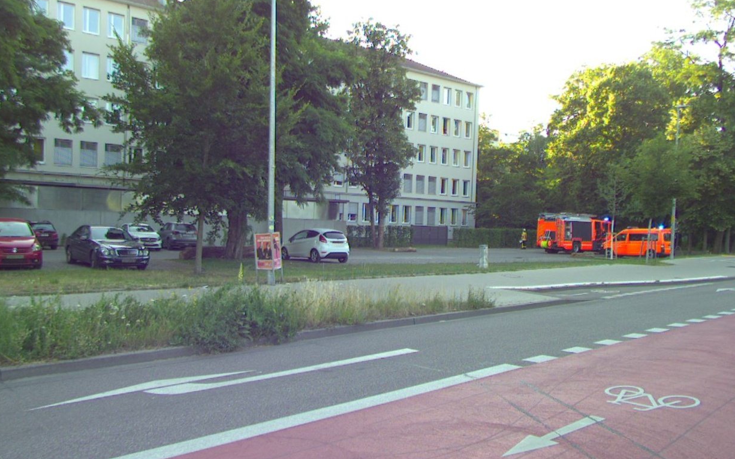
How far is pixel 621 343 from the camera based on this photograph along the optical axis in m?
8.89

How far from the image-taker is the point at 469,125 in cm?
6949

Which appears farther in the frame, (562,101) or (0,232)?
(562,101)

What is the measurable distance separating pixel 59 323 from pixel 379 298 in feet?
18.8

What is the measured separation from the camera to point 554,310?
12920 millimetres

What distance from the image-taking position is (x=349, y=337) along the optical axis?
898 cm

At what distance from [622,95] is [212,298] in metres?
57.6

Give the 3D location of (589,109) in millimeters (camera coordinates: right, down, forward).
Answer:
(24988, -13141, 70611)

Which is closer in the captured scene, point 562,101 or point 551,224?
point 551,224

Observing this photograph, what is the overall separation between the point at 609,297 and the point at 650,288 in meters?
3.67

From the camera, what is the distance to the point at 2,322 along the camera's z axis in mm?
6283

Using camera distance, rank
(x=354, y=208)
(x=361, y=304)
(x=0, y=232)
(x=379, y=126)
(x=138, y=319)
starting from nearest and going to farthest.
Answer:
(x=138, y=319) < (x=361, y=304) < (x=0, y=232) < (x=379, y=126) < (x=354, y=208)

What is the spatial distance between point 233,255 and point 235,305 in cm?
1706

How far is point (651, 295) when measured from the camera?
54.6 feet

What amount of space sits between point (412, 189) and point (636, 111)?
869 inches

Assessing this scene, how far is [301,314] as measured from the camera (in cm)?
921

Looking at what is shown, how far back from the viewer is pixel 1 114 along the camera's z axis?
29386mm

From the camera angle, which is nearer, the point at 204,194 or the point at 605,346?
the point at 605,346

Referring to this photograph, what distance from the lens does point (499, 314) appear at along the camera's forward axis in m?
11.9

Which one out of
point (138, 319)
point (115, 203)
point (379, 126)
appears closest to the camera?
point (138, 319)

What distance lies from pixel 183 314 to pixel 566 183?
69.5 metres

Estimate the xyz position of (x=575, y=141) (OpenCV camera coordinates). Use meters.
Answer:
(20.88, -8.56, 62.57)

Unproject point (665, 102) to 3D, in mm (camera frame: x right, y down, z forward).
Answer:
(28229, -11703, 59991)
